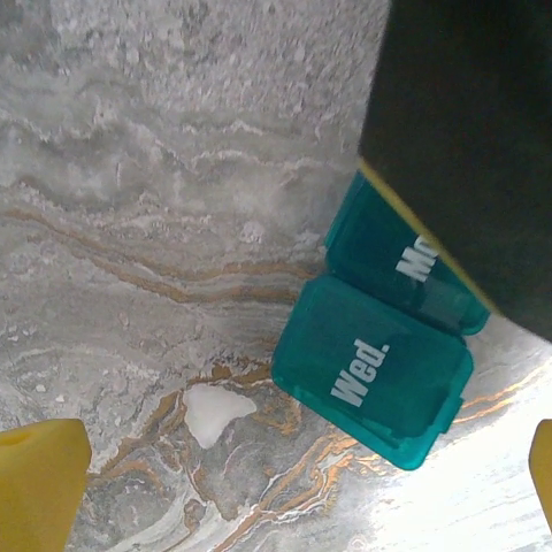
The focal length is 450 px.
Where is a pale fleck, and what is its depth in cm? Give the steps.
Position in the image: (216, 411)
Endpoints: (195, 384), (227, 424)
Size in the image = √((227 − 195)² + (424 − 384)²) = 51 px
Actual size ≈ 1.5 cm
Depth = focal length × actual size ÷ size in the image = 450 × 1.5 ÷ 51 = 13.2 cm
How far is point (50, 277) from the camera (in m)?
0.132
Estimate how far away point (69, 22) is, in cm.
12.3
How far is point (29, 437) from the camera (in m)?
0.080
